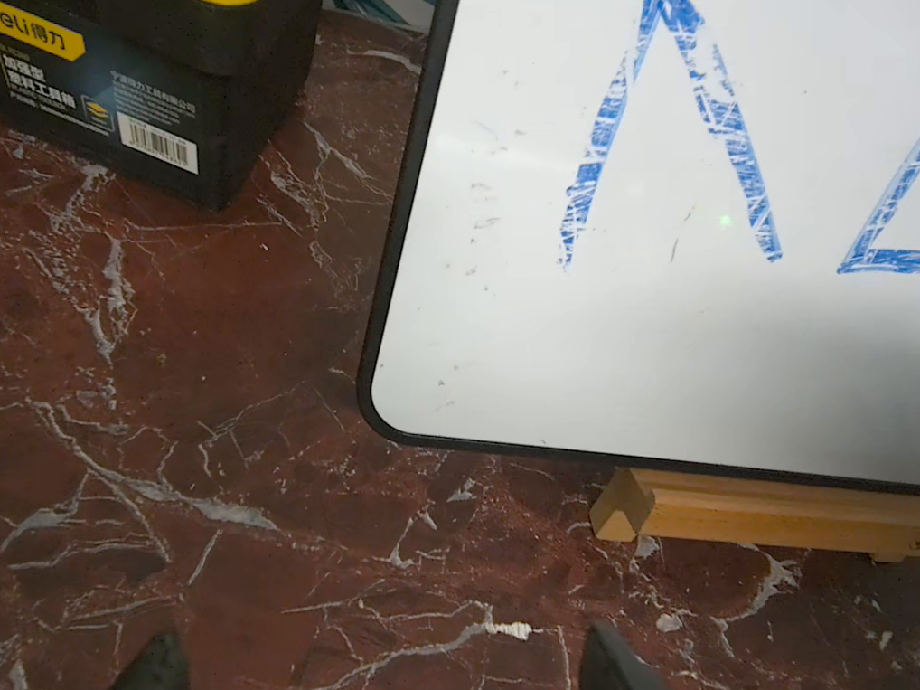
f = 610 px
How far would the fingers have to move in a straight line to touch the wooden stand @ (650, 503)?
roughly 7.1 inches
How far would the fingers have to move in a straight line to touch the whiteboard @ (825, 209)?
roughly 8.1 inches
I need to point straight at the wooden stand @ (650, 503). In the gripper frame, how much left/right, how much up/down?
right by 4.2 inches / down by 3.4 inches
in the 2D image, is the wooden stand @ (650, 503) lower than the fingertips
no
